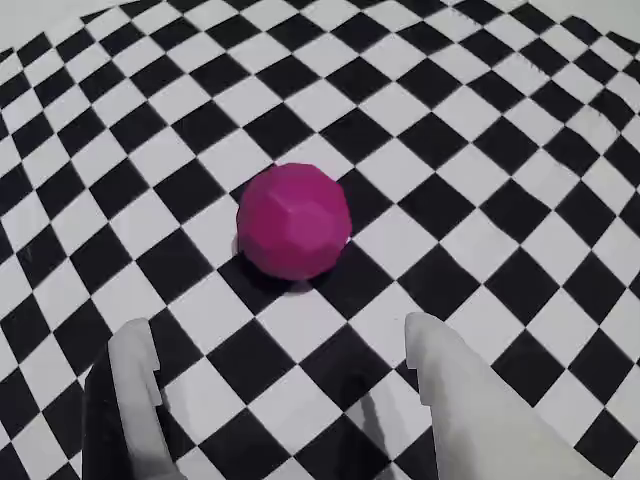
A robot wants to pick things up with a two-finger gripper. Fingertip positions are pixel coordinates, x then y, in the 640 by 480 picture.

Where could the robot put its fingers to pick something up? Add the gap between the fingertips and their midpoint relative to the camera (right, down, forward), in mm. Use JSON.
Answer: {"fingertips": [[209, 251], [383, 233]], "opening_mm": 54, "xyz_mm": [-19, 2, 166]}

